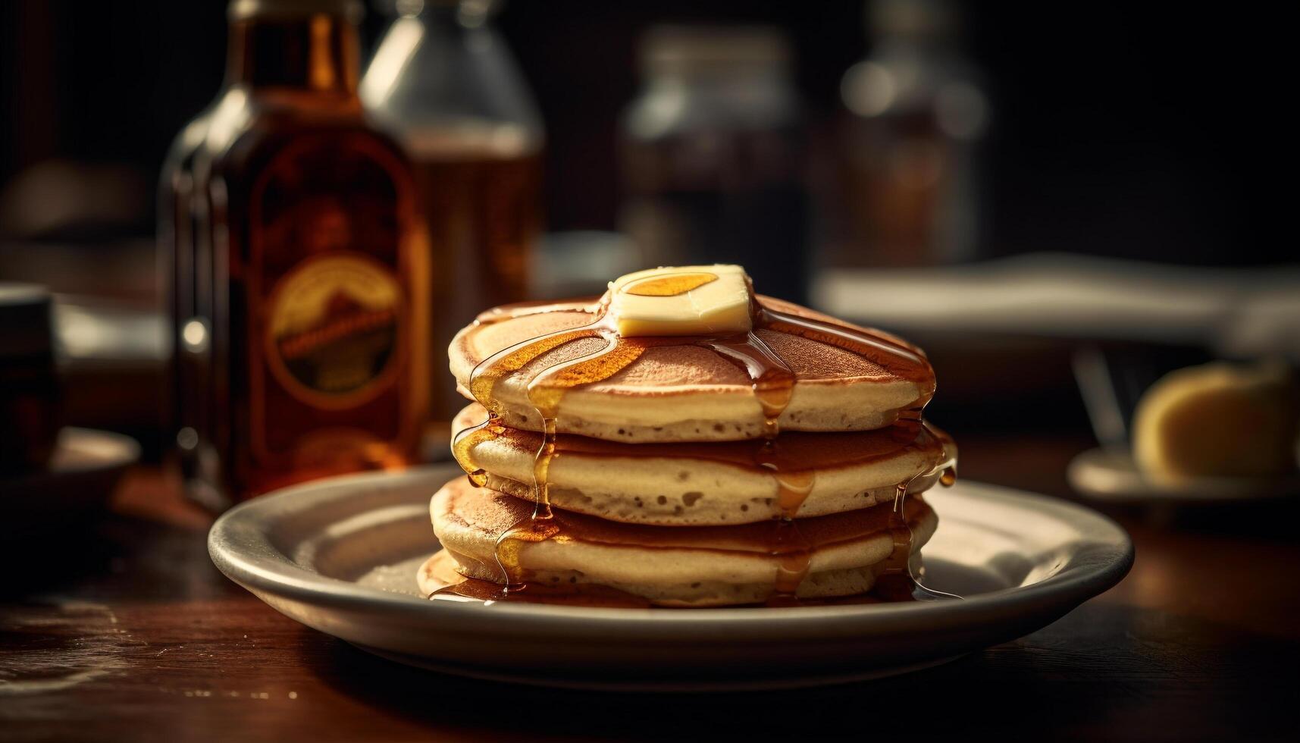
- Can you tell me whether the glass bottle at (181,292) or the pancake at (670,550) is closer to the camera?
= pancake
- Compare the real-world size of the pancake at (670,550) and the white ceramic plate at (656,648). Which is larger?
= white ceramic plate
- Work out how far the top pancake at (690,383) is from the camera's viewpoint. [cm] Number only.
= 50.6
